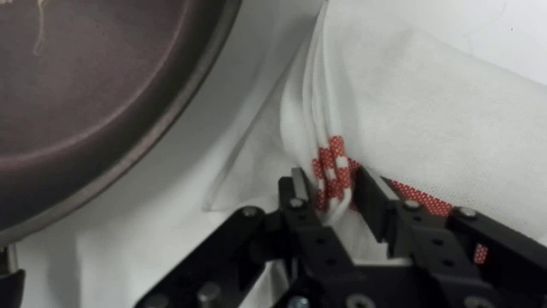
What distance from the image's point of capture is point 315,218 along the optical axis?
0.119 m

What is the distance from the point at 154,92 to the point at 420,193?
5.89 inches

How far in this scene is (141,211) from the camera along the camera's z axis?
0.182m

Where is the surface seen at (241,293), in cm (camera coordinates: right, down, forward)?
(-1.1, 4.7, 10.6)

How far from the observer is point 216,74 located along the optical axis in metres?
0.180

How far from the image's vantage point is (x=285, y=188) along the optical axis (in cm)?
14.7

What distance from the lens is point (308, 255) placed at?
0.302 feet

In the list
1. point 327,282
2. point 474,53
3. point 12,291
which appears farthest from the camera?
point 474,53

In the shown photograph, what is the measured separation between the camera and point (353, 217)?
159mm

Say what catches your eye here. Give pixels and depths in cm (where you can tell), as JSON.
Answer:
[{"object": "pale strand", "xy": [40, 30]}, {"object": "pan", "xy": [98, 94], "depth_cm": 17.8}]

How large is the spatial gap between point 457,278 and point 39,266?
214 mm

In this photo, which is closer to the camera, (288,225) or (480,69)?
(288,225)

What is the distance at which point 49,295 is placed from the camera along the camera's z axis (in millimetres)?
183

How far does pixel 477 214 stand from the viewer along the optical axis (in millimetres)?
121

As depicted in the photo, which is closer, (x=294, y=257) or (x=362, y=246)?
(x=294, y=257)

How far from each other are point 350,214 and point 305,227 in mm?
61

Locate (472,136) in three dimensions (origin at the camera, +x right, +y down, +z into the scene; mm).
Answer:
(100, -9, 158)

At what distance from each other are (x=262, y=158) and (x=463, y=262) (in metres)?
0.106
